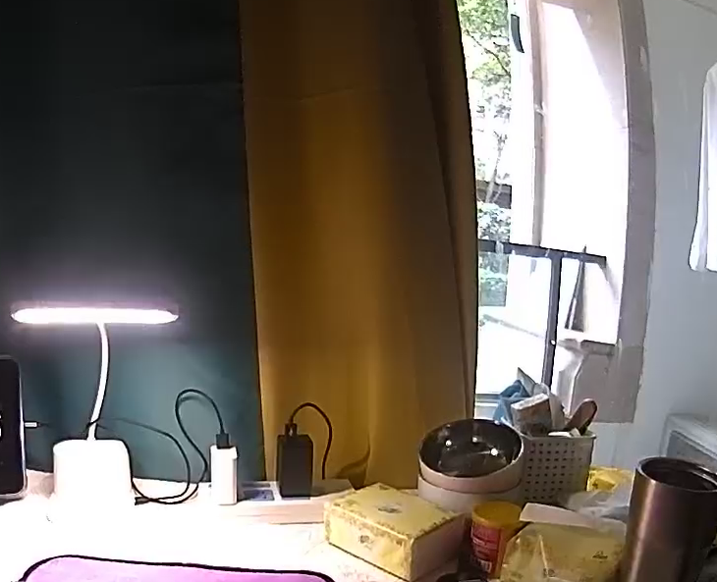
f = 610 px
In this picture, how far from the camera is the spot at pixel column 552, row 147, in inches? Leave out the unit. 102.1
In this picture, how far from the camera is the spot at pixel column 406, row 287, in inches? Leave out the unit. 27.0
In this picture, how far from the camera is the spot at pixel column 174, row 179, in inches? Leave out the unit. 26.0
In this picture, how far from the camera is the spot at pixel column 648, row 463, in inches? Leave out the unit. 18.5
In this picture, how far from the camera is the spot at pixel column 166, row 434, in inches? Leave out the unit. 27.2
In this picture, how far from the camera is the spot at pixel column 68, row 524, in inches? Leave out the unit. 22.4
